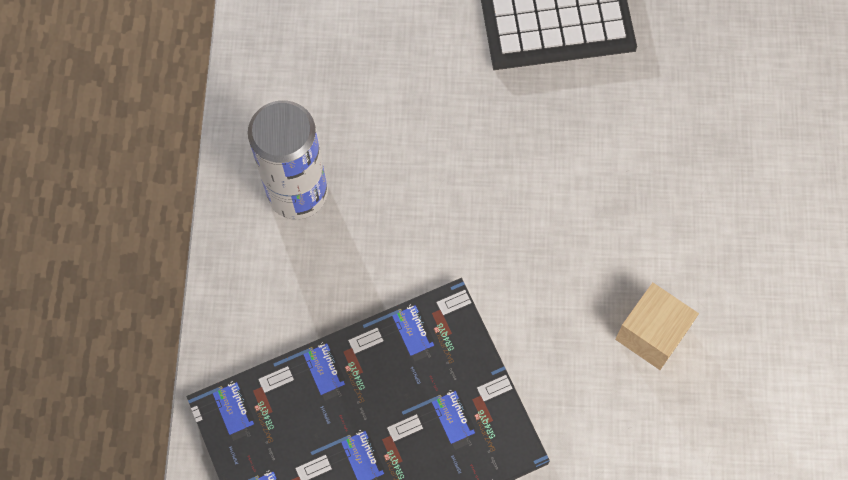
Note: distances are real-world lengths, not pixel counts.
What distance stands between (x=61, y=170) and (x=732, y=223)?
1286 mm

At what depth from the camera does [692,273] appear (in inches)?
44.79

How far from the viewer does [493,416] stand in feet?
3.544

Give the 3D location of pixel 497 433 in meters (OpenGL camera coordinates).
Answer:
(0.059, -0.155, -1.076)

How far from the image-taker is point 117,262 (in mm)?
2069

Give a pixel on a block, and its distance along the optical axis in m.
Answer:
(656, 326), 1.076 m

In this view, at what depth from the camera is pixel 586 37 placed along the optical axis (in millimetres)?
1195

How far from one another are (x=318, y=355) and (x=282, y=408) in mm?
52

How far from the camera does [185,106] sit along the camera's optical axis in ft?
7.078

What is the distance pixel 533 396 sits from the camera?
1103 mm

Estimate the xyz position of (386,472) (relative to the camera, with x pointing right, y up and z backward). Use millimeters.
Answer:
(-30, -185, -1066)

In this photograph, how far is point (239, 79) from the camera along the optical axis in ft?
3.945

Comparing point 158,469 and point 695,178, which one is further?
point 158,469

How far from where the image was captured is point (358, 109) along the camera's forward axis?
46.91 inches

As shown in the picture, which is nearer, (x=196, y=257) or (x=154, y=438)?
(x=196, y=257)

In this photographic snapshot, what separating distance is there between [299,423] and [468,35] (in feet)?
1.268

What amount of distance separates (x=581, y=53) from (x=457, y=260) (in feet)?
0.726
